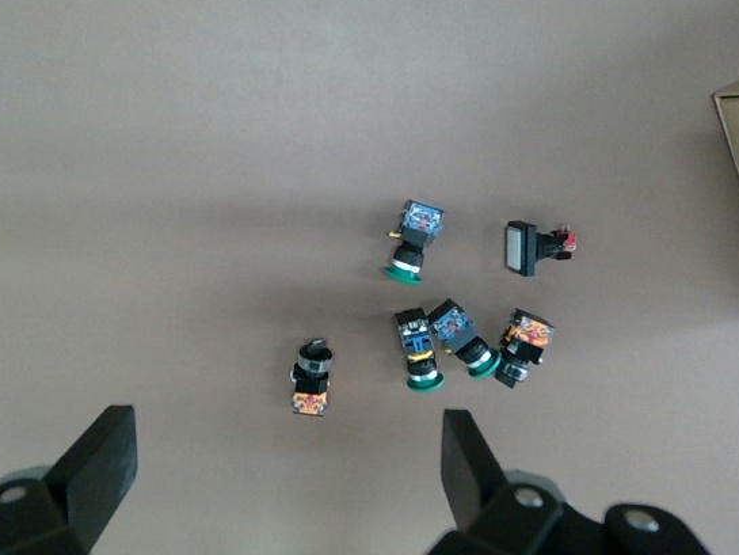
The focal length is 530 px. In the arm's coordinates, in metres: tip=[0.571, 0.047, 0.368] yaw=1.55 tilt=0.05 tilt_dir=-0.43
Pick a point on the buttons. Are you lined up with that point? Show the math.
Buttons: at (415, 337)
Going straight down, the gripper lands at: (322, 229)
Gap right in the image ~ 0.092 m
Gap up in the image ~ -0.105 m
Image right, in the arm's axes = (cos(yaw), sin(yaw)) = (cos(1.55), sin(1.55)) = (0.021, 1.000)
Image up, in the arm's axes = (-sin(yaw), cos(yaw)) = (-1.000, 0.021)
Move = gap right * image right + gap up * image up = 0.092 * (0.021, 1.000) + (-0.105) * (-1.000, 0.021) = (0.107, 0.090) m
Target = tip + move = (0.571, 0.047) + (0.107, 0.090) = (0.678, 0.137) m
Length of the move = sqrt(0.107**2 + 0.090**2) = 0.140 m
Lined up (within 0.02 m)? 0.140 >= 0.02, so no
